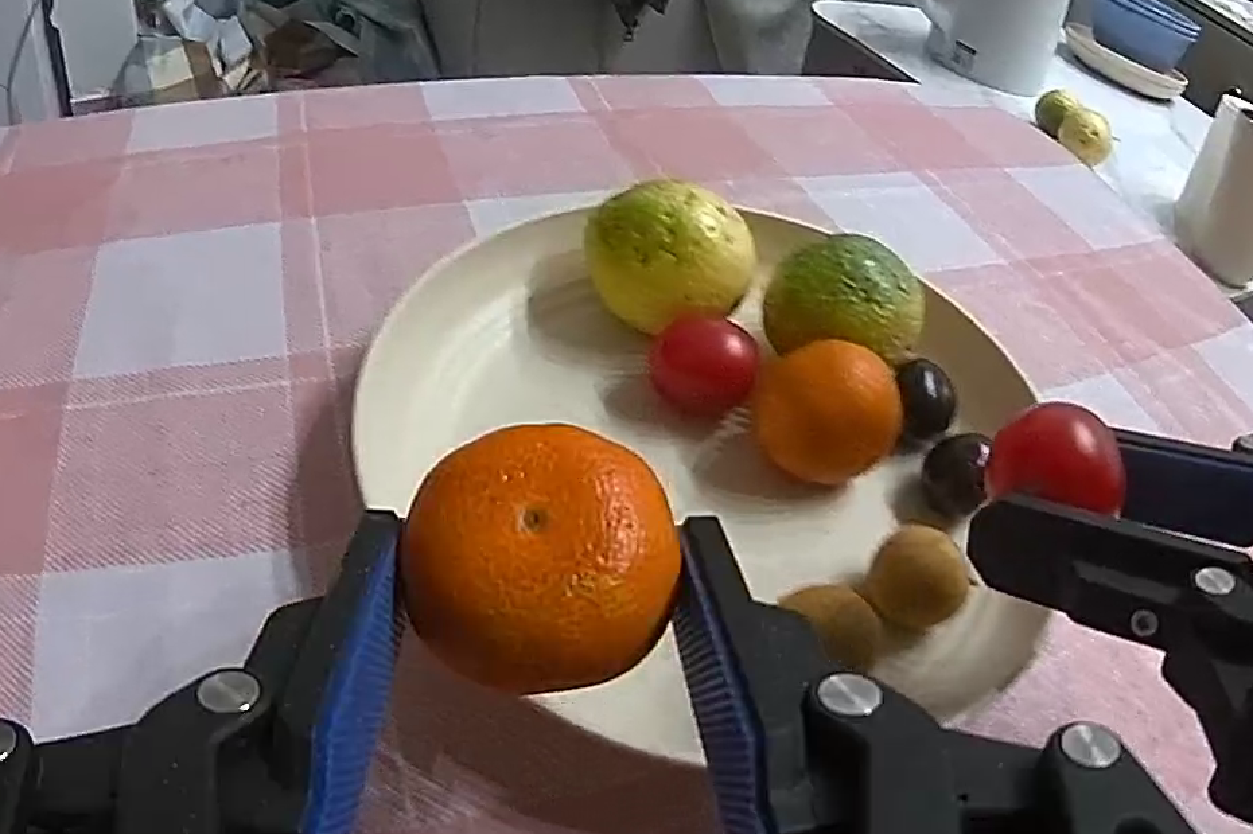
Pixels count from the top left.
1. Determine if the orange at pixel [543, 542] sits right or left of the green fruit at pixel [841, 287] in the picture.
left
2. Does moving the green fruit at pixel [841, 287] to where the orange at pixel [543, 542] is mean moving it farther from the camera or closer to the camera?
closer
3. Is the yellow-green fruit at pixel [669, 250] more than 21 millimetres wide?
Yes
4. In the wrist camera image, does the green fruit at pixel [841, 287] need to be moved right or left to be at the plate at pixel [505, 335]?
left
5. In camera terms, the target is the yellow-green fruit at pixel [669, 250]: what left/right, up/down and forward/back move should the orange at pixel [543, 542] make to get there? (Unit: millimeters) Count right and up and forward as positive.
38, 49, 129
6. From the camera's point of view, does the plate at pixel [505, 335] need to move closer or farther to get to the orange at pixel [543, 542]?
closer
